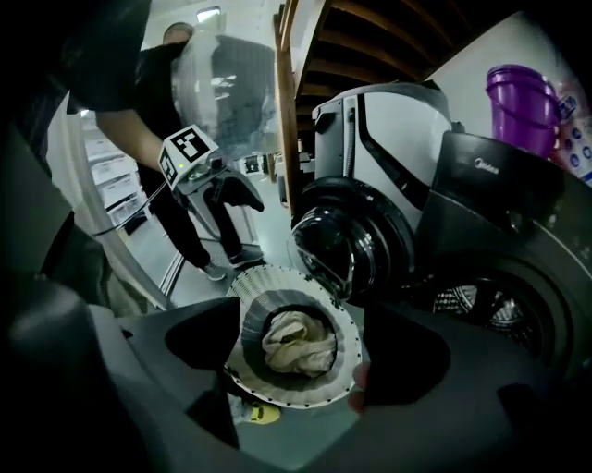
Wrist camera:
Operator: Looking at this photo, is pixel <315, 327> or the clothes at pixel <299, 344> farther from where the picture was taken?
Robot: Pixel <315, 327> is the more distant one.
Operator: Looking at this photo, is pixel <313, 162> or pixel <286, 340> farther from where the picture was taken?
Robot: Pixel <313, 162> is the more distant one.
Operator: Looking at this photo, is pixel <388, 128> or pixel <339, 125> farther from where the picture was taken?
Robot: Pixel <339, 125> is the more distant one.
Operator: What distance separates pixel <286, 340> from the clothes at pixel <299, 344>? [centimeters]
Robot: It comes to 7.0 centimetres.
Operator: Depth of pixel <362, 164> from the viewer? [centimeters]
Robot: Depth: 51.8 centimetres.
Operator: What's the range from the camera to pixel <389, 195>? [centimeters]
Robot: Pixel <389, 195> sits about 47.2 centimetres away.
